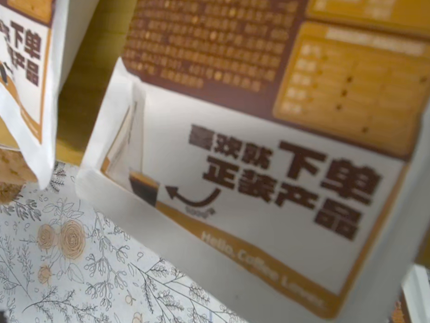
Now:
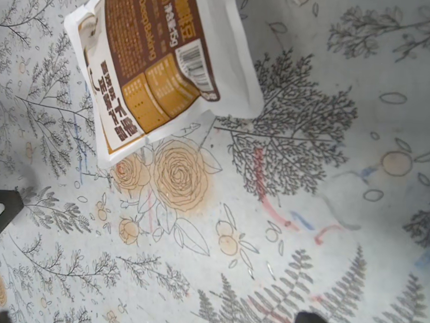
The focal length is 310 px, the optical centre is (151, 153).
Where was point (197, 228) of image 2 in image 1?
out of view
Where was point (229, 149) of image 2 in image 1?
out of view
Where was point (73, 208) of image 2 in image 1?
out of view
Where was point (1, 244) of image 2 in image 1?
out of view
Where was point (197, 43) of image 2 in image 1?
out of view
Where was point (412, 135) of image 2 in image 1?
out of view
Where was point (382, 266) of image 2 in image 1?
out of view
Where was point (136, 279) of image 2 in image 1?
out of view
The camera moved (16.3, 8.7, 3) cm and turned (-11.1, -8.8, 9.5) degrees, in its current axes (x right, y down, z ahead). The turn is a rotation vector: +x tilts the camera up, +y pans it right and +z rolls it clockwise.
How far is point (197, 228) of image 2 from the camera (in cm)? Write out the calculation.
In image 1: out of view, so can't triangulate
Depth by eye ≈ 17.5 cm
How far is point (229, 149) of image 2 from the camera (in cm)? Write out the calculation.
In image 1: out of view, so can't triangulate
Depth by eye ≈ 15.7 cm
